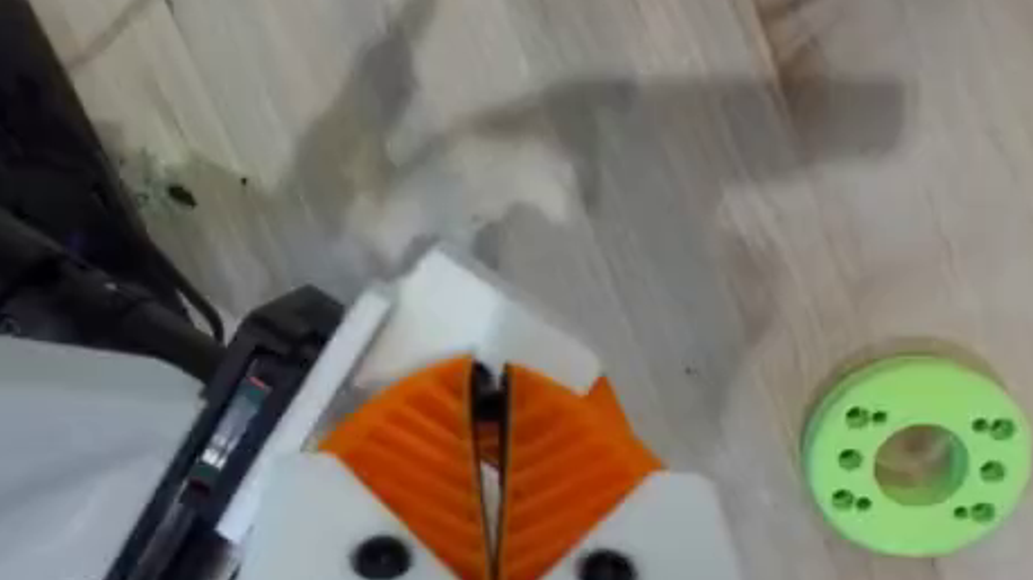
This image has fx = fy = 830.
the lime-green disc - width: 0.091 meters.
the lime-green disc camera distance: 0.368 meters.
